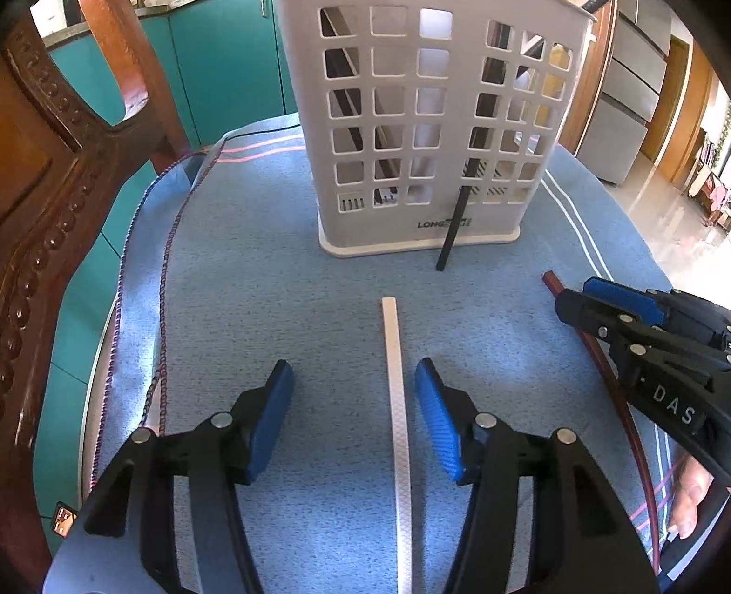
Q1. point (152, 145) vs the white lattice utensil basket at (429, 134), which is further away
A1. Point (152, 145).

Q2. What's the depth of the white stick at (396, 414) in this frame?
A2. 4.5 inches.

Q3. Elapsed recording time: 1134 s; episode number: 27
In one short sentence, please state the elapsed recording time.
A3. The elapsed recording time is 1134 seconds.

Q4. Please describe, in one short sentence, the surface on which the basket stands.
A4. The basket stands on a surface covered with blue fabric bearing a few thin stripes.

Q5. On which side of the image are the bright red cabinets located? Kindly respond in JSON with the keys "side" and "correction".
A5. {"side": "left", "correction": "The cabinets are teal green, not bright red."}

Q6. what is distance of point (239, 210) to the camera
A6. 6.9 inches.

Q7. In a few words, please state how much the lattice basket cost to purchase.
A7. The photograph cannot show this.

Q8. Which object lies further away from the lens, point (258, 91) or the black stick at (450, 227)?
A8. Point (258, 91).

